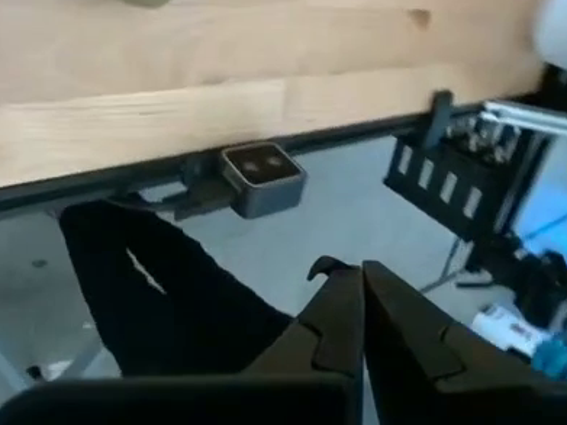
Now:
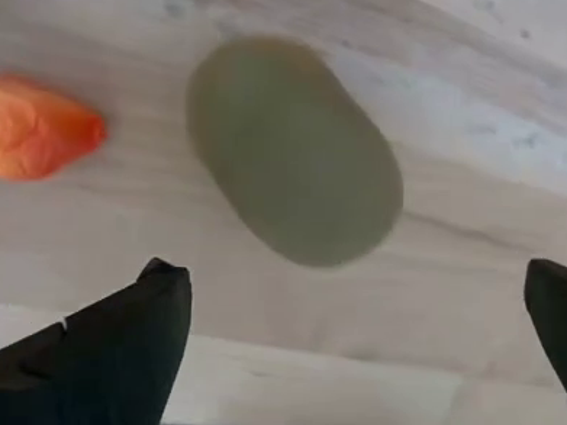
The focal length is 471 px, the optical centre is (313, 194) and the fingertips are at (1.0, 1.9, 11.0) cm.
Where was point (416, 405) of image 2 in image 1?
[261, 109]
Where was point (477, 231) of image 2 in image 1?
out of view
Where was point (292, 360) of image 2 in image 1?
[164, 96]
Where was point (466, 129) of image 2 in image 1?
out of view
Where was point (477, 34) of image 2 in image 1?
out of view
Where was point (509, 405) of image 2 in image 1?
[323, 93]
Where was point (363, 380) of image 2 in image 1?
[218, 99]
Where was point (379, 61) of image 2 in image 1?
out of view
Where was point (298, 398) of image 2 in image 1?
[180, 124]
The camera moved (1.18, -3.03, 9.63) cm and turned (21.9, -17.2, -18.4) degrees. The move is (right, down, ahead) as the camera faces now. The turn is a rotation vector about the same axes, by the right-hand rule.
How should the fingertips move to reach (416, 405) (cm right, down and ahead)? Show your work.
Match in image 1: (261, 109)
Lens distortion: small
Corrected for the turn = (261, 109) rotated by (-21.9, 17.2, 18.4) degrees = (404, 301)
Shift in y = 301 - 405 = -104 px
Pixels from centre = 301 - 194 = 107 px
Depth = (focal length * move down - pixels from centre * move ahead) / shift = (471 * (-3.03) - 107 * 9.63) / (-104) = (-1427.13 - 1030.41) / (-104) = -2457.54 / (-104) = 23.6 cm
Right of the camera = (x - centre x) * depth / focal length = (416 - 313) * 23.6 / 471 = 5.2 cm
Down from the camera = (y - centre y) * depth / focal length = (405 - 194) * 23.6 / 471 = 10.6 cm
Offset = (right, down, depth) - fingertips = (5.2, 10.6, 23.6) - (1.0, 1.9, 11.0) = (4.2, 8.7, 12.6) cm
Between the fingers? no
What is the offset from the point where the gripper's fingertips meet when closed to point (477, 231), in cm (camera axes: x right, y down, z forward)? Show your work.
Match in image 1: out of view, so can't triangulate
Estimated depth: about 20.0 cm
Right of the camera = (x - centre x) * depth / focal length = (477 - 313) * 20.0 / 471 = 7.0 cm
Down from the camera = (y - centre y) * depth / focal length = (231 - 194) * 20.0 / 471 = 1.6 cm
Offset = (right, down, depth) - fingertips = (7.0, 1.6, 20.0) - (1.0, 1.9, 11.0) = (6.0, -0.3, 9.0) cm
Between the fingers? no
